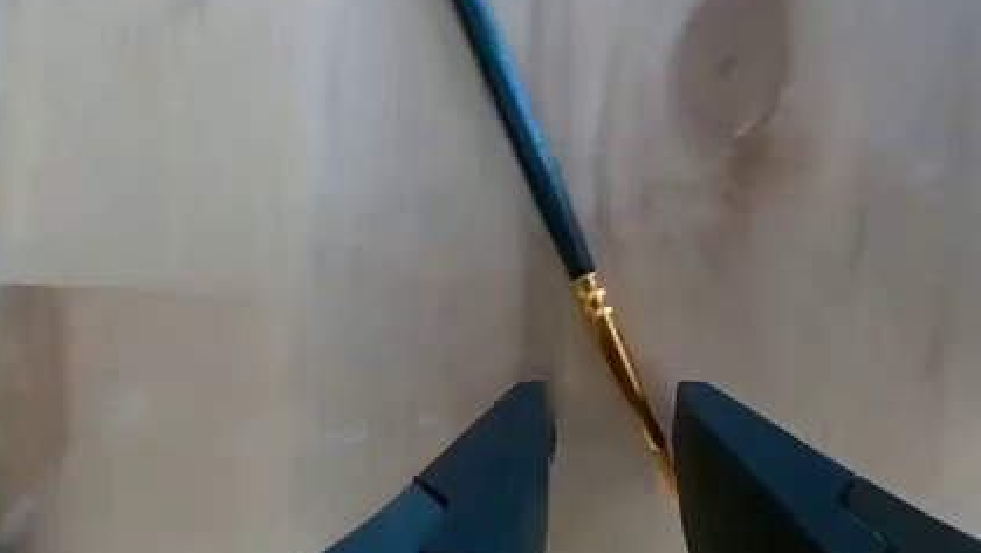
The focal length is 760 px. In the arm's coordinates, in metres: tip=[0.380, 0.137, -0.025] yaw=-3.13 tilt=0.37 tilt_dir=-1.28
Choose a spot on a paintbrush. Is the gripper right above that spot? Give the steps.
Paintbrush: at (488, 43)
Going straight down, the gripper lands at: (620, 407)
Error right in the image ≈ -0.015 m
Error up in the image ≈ 0.047 m
Image right, in the arm's axes = (cos(yaw), sin(yaw)) = (cos(-3.13), sin(-3.13)) = (-1.000, -0.012)
Image up, in the arm's axes = (-sin(yaw), cos(yaw)) = (0.012, -1.000)
Move = error right * image right + error up * image up = -0.015 * (-1.000, -0.012) + 0.047 * (0.012, -1.000) = (0.016, -0.047) m
Target = tip + move = (0.380, 0.137) + (0.016, -0.047) = (0.396, 0.090) m
Distance to move = sqrt(0.016^2 + (-0.047)^2) = 0.050 m
Lined up (within 0.02 m)? 0.050 >= 0.02, so no
